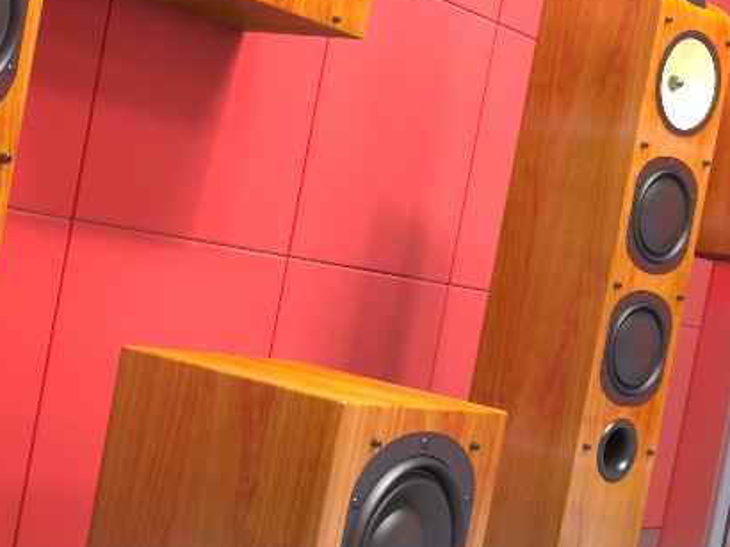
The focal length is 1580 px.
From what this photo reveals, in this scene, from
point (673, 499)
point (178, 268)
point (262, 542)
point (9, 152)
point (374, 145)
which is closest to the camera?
point (9, 152)

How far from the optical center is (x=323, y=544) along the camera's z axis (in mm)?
1749

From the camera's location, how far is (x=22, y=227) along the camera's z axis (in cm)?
213

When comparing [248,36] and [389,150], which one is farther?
[389,150]

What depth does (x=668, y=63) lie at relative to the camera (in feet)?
8.10

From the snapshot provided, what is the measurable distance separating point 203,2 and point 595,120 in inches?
25.9

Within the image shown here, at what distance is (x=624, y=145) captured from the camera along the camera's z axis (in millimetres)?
2439

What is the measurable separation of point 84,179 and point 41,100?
14cm

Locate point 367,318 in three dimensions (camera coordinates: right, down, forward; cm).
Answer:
(0, 8, 282)

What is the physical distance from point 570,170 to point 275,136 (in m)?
0.47

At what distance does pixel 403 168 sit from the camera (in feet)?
9.31

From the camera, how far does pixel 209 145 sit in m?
2.41

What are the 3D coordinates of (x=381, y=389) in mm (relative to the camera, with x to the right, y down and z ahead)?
(21, 147, 2011)

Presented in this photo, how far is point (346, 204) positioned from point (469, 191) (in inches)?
15.1

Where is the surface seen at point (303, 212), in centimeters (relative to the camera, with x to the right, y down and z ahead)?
(-10, -10, 263)

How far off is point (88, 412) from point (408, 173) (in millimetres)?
837

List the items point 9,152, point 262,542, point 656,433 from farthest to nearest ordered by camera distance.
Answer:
point 656,433
point 262,542
point 9,152

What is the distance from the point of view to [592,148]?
2.48 m

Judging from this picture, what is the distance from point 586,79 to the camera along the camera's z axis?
2504 millimetres

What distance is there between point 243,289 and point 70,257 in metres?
0.39

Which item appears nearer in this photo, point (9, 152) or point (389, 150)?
point (9, 152)

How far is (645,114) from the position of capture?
2432 mm

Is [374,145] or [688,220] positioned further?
[374,145]
